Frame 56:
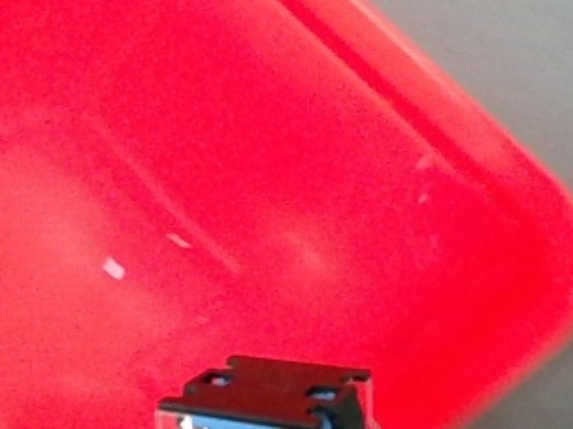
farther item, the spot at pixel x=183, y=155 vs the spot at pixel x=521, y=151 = The spot at pixel x=183, y=155
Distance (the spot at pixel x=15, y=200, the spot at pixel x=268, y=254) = 4.8 inches
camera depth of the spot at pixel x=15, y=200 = 13.0 inches
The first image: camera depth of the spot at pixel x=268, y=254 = 11.4 inches
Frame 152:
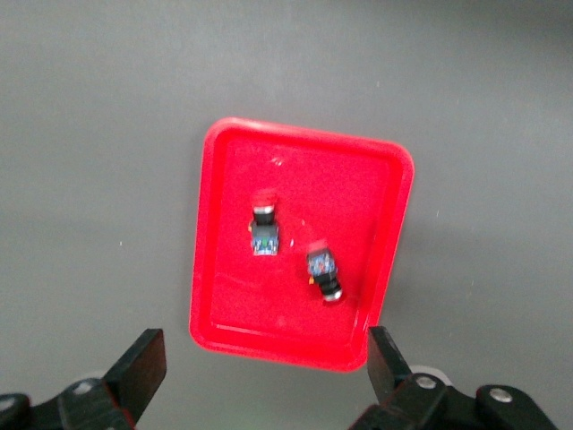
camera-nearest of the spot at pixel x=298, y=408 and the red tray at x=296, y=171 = The red tray at x=296, y=171
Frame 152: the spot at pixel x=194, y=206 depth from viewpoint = 19.1 inches
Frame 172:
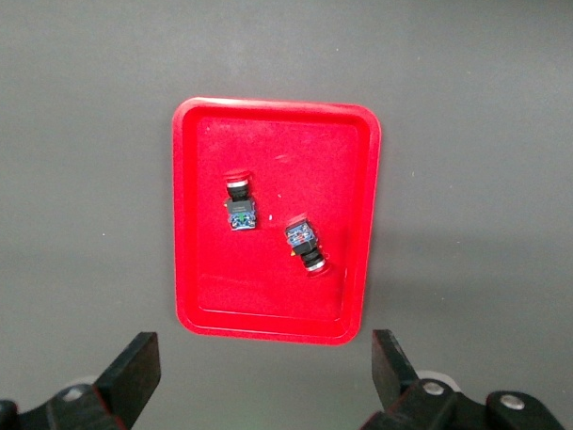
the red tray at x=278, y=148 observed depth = 19.4 inches
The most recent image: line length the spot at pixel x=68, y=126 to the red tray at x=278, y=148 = 11.6 inches
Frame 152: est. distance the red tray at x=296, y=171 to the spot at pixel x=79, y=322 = 16.3 inches
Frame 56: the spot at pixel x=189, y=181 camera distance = 11.6 inches
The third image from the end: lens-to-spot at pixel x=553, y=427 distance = 10.3 inches
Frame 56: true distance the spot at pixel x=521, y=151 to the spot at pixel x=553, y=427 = 4.3 inches
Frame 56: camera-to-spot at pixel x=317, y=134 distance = 10.6 inches
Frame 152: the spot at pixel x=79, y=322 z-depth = 21.3 inches
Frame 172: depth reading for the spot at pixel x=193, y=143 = 19.4 inches
